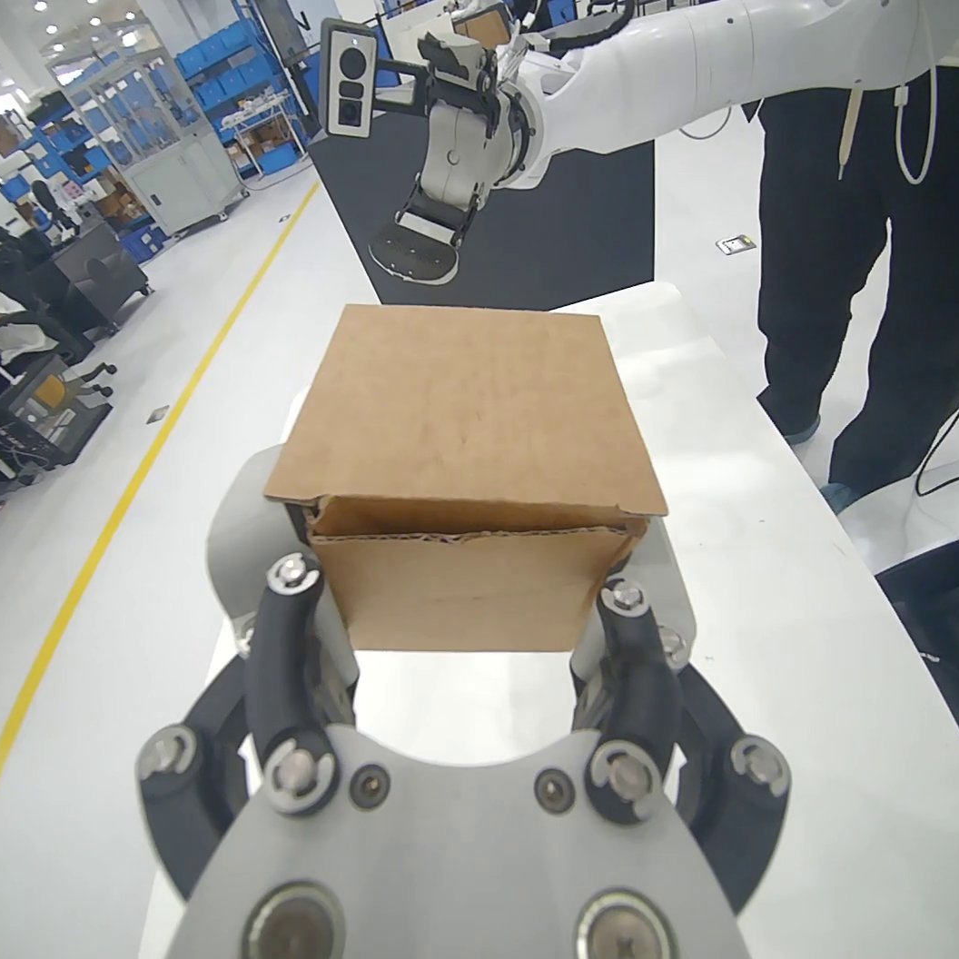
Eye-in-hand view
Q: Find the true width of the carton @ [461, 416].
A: ~0.087m
